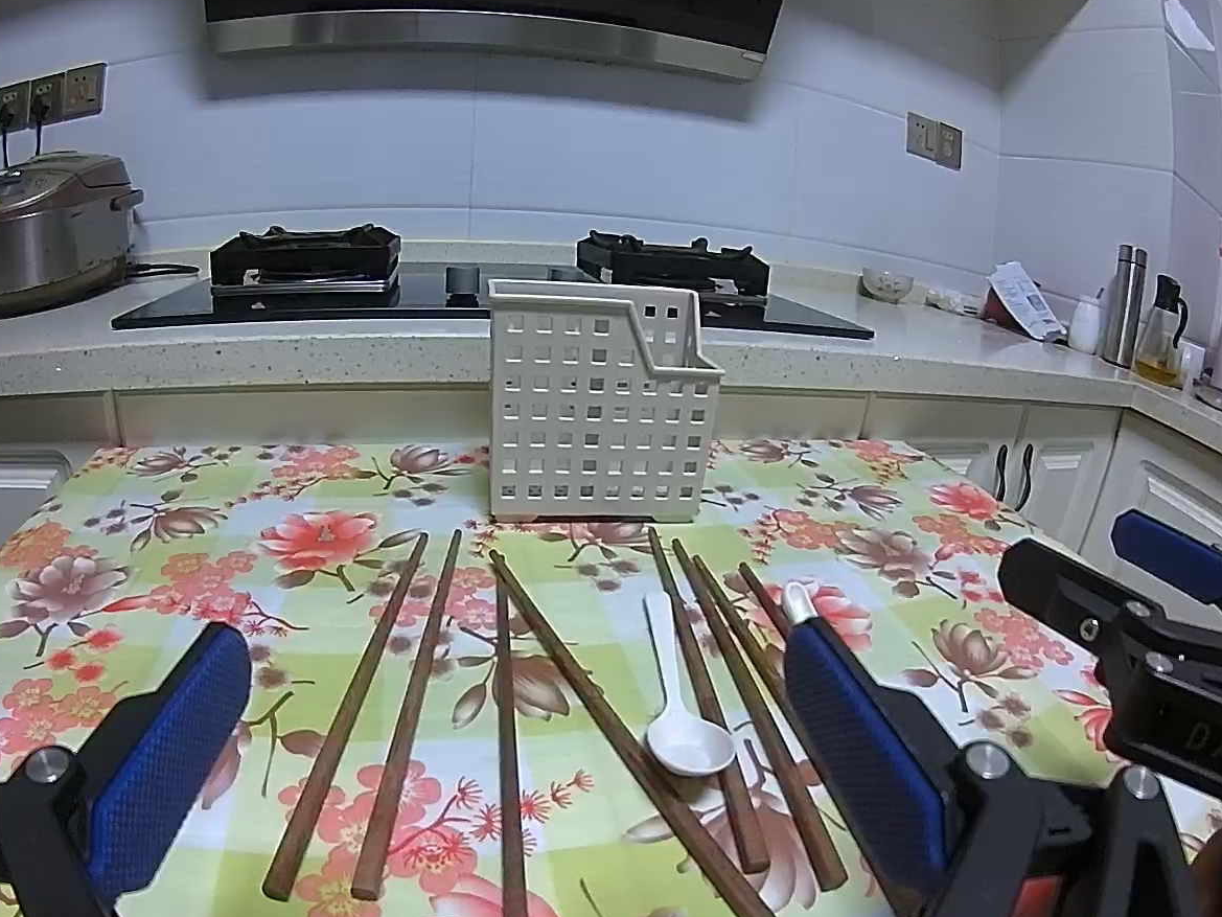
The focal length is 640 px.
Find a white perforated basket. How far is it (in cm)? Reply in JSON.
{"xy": [600, 397], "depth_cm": 39.0}
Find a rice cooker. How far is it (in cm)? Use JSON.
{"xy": [36, 246], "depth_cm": 62.2}
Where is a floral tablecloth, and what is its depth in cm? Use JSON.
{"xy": [104, 554], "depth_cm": 34.4}
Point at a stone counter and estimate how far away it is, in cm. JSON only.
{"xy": [313, 361], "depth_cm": 49.0}
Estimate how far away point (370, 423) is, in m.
0.533
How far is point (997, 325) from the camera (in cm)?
103.5
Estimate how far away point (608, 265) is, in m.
0.731
